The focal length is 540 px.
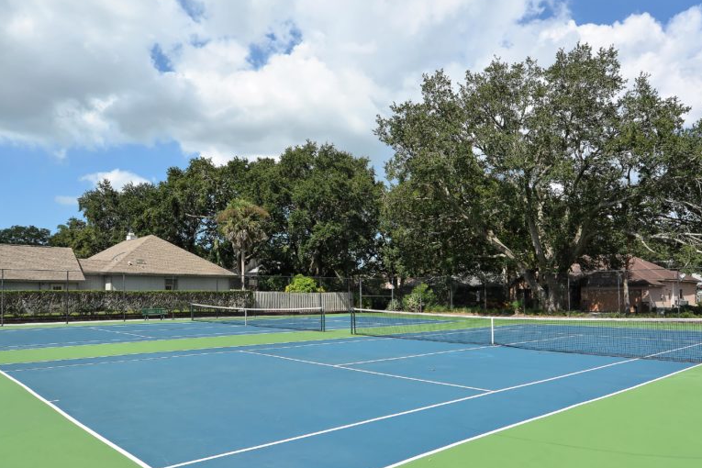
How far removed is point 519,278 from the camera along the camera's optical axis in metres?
44.7

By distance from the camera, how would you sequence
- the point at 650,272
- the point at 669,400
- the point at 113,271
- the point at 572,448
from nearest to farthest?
the point at 572,448 → the point at 669,400 → the point at 113,271 → the point at 650,272

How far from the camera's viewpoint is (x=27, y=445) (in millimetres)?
6512

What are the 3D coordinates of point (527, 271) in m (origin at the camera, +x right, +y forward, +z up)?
(12.23, 37.29, -2.59)

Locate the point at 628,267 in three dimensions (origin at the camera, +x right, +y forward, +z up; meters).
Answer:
(22.19, 42.89, -2.70)

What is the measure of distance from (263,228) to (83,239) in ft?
96.0

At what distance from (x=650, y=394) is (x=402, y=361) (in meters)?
6.00

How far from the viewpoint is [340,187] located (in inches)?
1753

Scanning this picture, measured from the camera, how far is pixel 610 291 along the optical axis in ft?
145

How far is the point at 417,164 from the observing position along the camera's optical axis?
3325 cm

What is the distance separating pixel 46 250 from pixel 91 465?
4099 cm

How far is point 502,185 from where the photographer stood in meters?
33.0

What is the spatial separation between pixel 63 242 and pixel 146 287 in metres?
34.6

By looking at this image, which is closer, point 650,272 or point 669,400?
point 669,400

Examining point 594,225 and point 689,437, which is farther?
point 594,225

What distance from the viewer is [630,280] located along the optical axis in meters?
46.7

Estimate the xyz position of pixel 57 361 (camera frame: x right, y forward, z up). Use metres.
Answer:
(-7.84, 14.54, -3.41)

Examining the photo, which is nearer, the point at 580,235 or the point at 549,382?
the point at 549,382

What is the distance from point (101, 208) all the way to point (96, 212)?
70cm

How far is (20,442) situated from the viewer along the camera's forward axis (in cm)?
663

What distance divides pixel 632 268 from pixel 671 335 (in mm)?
30513

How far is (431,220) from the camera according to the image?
128 feet

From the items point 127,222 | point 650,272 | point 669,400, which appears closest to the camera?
point 669,400
